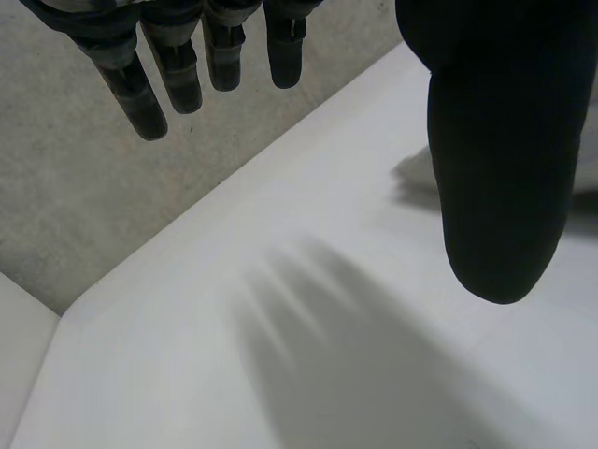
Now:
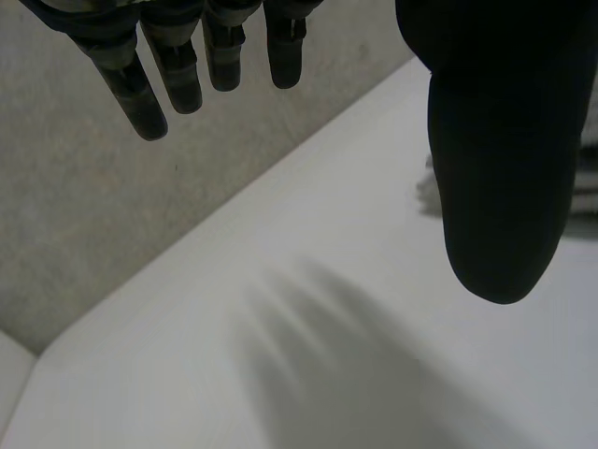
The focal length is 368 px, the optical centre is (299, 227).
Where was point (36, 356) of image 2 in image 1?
[59, 316]
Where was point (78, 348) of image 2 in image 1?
[99, 307]
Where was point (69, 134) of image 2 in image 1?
[85, 93]
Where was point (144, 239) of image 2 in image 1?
[160, 203]
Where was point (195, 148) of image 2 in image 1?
[211, 110]
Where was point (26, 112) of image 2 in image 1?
[41, 70]
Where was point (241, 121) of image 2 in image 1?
[257, 82]
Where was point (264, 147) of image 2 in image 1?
[281, 110]
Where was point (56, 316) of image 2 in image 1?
[76, 277]
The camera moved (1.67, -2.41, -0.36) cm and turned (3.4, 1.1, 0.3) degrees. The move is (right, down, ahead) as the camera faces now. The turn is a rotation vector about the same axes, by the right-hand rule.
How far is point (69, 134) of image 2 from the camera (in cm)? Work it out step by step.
In image 1: (85, 93)
Lens distortion: small
Without the rotation = (85, 93) rotated by (-3.4, -1.1, -0.3) degrees = (79, 117)
Disparity in y = 117 − 134 = -17 px
Pixels from centre = 117 − 227 = -110 px
Depth = (focal length × move down − pixels from centre × move ahead) / disparity = (368 × (-2.41) − (-110) × (-0.36)) / (-17) = (-886.88 − 39.6) / (-17) = -926.48 / (-17) = 54.5 cm
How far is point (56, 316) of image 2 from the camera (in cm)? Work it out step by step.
In image 1: (76, 277)
Lens distortion: small
Without the rotation = (76, 277) rotated by (-3.4, -1.1, -0.3) degrees = (64, 301)
Disparity in y = 301 − 316 = -15 px
Pixels from centre = 301 − 227 = 74 px
Depth = (focal length × move down − pixels from centre × move ahead) / disparity = (368 × (-2.41) − 74 × (-0.36)) / (-15) = (-886.88 − (-26.64)) / (-15) = -860.24 / (-15) = 57.3 cm
